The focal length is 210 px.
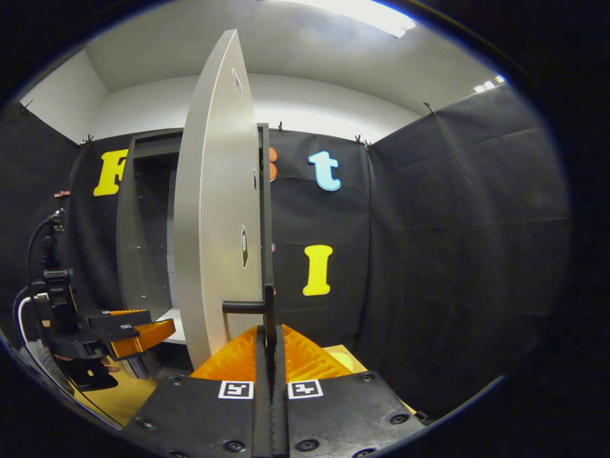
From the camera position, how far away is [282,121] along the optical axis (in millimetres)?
1169

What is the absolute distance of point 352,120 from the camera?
1454 mm

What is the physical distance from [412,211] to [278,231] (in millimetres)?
665

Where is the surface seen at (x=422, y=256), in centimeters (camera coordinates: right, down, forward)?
(54.2, 13.1, 81.1)

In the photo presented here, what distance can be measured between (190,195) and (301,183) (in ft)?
3.183

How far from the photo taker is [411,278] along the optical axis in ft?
2.767

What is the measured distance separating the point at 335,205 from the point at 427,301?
2.358 feet

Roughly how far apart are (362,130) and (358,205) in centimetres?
84.9

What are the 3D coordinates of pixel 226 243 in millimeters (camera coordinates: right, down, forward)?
(-62, 13, 151)

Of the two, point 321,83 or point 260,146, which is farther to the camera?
point 321,83

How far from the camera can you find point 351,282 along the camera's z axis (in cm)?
106.3

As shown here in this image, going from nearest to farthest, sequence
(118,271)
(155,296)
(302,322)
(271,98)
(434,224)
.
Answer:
(118,271)
(155,296)
(434,224)
(302,322)
(271,98)

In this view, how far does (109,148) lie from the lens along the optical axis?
66.5 cm

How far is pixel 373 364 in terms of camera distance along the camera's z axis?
87.6 cm

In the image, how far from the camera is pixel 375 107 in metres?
1.651

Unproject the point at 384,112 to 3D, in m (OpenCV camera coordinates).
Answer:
(0.892, -1.349, 1.684)

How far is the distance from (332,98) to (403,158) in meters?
1.068

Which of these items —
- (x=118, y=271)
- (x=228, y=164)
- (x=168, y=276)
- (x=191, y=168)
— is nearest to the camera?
(x=191, y=168)

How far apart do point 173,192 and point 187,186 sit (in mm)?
716

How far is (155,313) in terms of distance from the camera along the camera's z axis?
46.4cm

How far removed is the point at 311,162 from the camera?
1.070 metres

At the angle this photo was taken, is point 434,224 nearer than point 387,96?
Yes

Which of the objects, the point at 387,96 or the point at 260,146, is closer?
the point at 260,146
